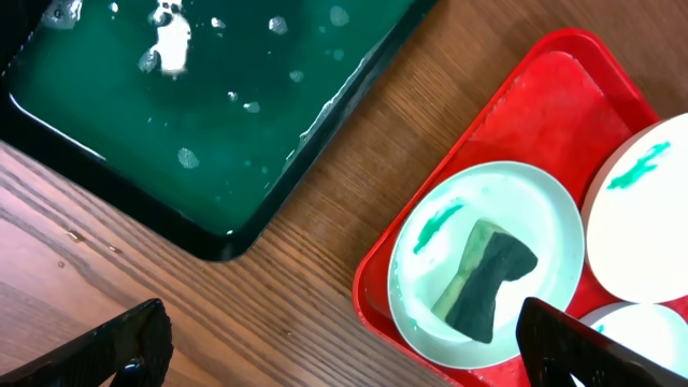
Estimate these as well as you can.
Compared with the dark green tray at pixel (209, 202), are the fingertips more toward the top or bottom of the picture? The fingertips are closer to the bottom edge than the dark green tray at pixel (209, 202).
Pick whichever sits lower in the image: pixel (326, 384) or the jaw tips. In the image, pixel (326, 384) appears lower than the jaw tips.
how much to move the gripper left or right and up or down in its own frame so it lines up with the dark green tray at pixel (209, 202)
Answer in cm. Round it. It's 10 cm left and 4 cm down in the gripper's frame.
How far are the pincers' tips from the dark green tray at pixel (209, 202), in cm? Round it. Distance is 19 cm.
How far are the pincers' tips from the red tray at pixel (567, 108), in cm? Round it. Distance is 30 cm.
